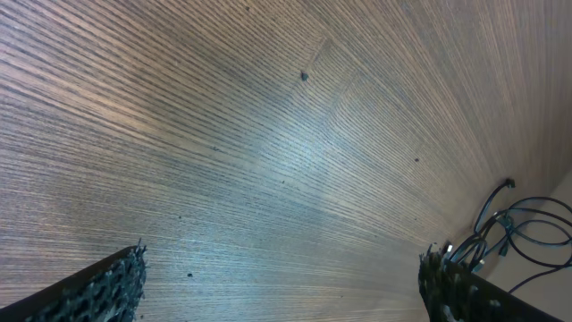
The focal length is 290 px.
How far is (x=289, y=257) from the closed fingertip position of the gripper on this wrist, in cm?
15.7

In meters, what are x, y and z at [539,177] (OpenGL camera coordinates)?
(0.538, -0.033, -0.611)

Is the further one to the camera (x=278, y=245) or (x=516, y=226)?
(x=516, y=226)

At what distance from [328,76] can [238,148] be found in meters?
0.073

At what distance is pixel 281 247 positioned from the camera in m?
0.234

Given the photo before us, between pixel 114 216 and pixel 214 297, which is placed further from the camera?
pixel 214 297

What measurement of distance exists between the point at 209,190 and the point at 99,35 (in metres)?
0.093

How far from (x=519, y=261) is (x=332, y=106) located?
2.914 feet

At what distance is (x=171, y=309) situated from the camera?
0.649 feet

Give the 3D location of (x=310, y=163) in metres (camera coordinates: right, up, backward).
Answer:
(0.017, -0.001, -0.208)

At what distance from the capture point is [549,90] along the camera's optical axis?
41.2 cm

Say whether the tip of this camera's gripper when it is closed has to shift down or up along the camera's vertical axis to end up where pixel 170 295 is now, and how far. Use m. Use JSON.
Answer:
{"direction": "down", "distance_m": 0.055}

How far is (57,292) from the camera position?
0.205 ft

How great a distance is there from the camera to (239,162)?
17.5 centimetres

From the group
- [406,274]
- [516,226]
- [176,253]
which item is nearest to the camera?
[176,253]

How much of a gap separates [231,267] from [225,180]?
0.077 meters

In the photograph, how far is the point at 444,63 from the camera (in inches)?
9.60

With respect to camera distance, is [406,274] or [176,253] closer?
[176,253]

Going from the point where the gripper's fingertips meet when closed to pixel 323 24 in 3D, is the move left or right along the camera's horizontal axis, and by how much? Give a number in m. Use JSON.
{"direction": "right", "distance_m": 0.022}

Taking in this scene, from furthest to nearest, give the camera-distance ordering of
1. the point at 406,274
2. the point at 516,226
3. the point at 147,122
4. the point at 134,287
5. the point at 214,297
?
the point at 516,226 → the point at 406,274 → the point at 214,297 → the point at 147,122 → the point at 134,287

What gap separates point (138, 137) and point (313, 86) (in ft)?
0.336

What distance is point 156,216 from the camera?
0.527 ft

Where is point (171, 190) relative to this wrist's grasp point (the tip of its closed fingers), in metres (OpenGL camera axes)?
(-0.062, 0.018, -0.063)

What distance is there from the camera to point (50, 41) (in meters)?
0.105

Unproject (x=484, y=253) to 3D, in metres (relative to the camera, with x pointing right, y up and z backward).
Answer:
(0.436, -0.201, -0.632)

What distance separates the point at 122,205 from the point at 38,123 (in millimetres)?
52

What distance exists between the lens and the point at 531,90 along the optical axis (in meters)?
0.375
